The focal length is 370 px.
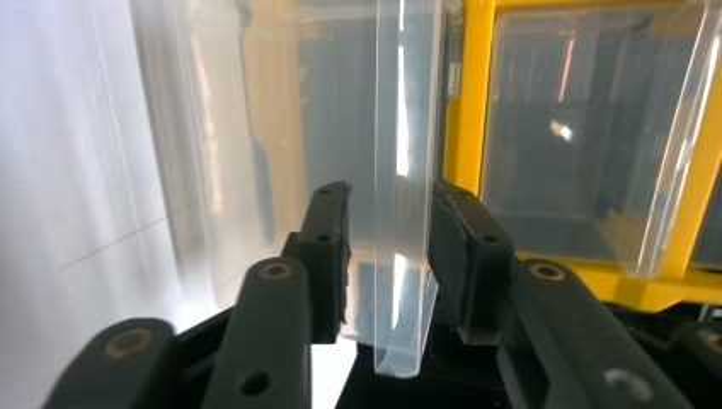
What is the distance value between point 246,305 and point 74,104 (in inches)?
3.70

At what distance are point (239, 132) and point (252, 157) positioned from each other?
0.018 m

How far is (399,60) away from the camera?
0.297 ft

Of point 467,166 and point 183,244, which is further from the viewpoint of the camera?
point 467,166

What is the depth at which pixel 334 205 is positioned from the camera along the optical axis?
0.318 ft

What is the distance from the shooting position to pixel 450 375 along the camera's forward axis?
1206 mm

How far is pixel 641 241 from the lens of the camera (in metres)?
0.173

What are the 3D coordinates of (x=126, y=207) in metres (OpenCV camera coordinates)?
(-0.082, 0.001, 0.129)

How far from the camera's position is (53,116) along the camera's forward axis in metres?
0.104

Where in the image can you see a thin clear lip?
[401, 212]

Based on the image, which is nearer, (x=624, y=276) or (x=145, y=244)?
(x=145, y=244)

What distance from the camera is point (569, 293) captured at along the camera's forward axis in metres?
0.065

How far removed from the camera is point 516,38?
0.164 metres

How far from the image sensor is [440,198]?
99 millimetres

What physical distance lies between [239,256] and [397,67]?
0.145 metres

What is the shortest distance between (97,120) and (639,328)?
151 millimetres

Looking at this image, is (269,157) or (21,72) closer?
(21,72)

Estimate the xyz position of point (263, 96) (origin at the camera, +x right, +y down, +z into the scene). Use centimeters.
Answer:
(-5.1, -5.7, 19.4)
